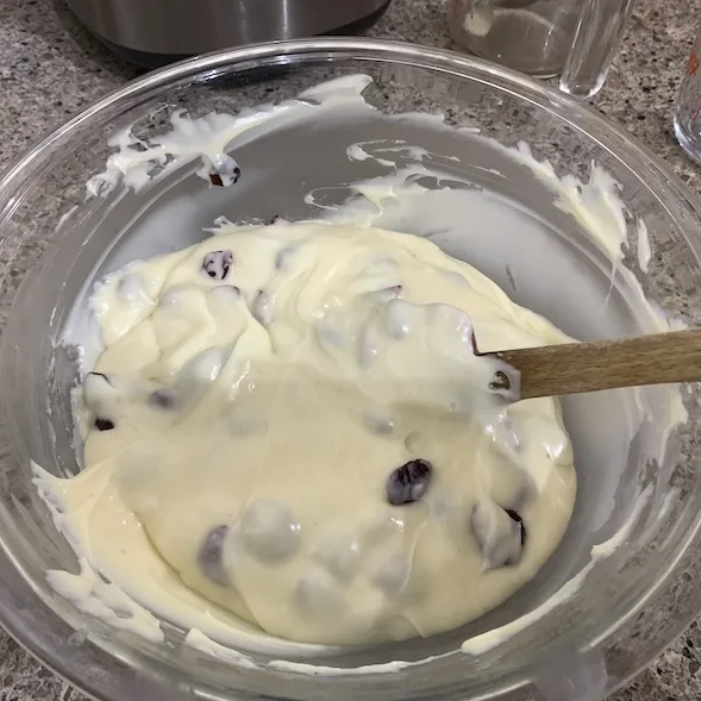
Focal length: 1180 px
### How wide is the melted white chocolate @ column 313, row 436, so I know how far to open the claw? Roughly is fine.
Around 6 inches.

